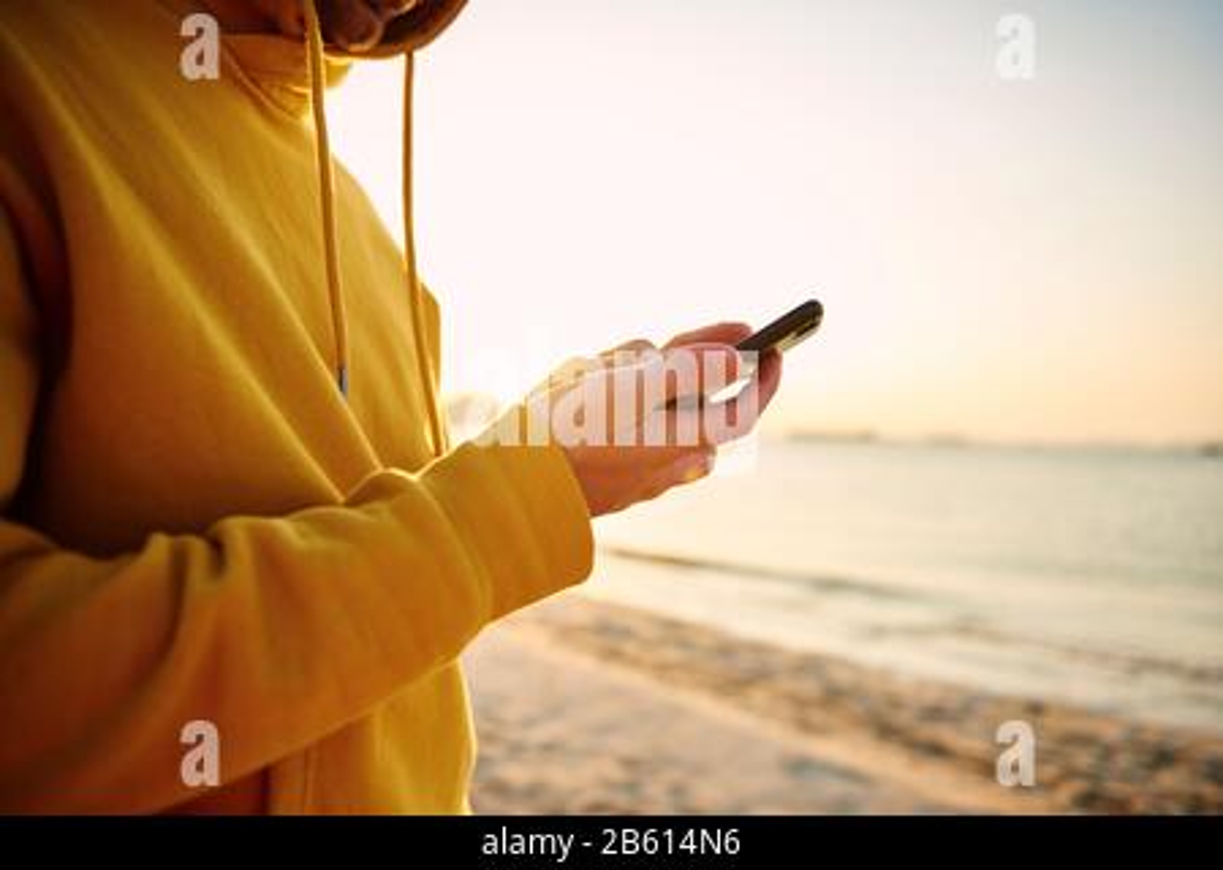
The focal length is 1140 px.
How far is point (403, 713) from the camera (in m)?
0.64
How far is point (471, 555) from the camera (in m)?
0.54
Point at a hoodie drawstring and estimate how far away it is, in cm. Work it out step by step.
Location: (411, 262)
Edges: (403, 58), (436, 455)
Span in pixels = √((436 − 403)² + (455 − 58)²) = 398 px
Physical span ≈ 26.9 cm
Depth = focal length × physical span ÷ span in pixels = 1140 × 26.9 ÷ 398 = 77.1 cm
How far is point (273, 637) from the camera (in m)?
0.50
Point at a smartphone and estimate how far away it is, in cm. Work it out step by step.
Location: (767, 343)
Edges: (669, 409), (822, 305)
Span in pixels = √((822 − 669)² + (409 − 305)²) = 185 px
Physical span ≈ 11.1 cm
Depth = focal length × physical span ÷ span in pixels = 1140 × 11.1 ÷ 185 = 68.4 cm
